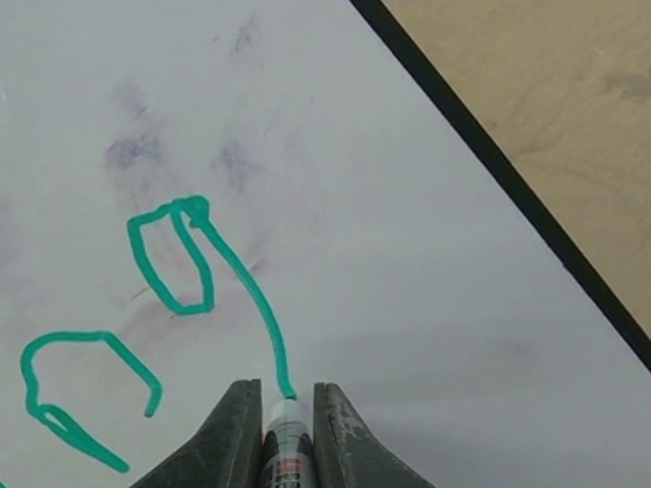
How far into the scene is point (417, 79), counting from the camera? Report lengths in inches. I'd estimate 6.1 inches.
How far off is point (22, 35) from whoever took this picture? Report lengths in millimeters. 144 millimeters.
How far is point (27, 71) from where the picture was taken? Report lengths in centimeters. About 14.5 centimeters.
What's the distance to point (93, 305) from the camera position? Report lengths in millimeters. 155 millimeters or so.
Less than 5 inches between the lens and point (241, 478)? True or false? true
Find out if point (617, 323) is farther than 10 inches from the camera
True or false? false
